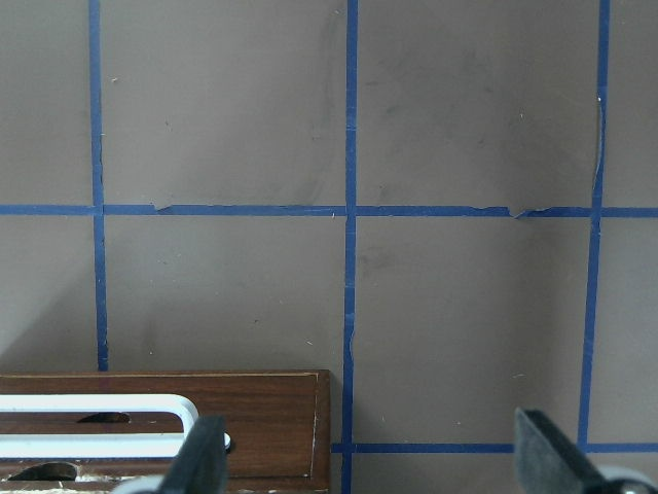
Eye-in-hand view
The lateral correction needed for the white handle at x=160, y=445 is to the left.
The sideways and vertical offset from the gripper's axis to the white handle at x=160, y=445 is 12.3cm to the left and 8.4cm down.
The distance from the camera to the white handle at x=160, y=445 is 30.8cm.
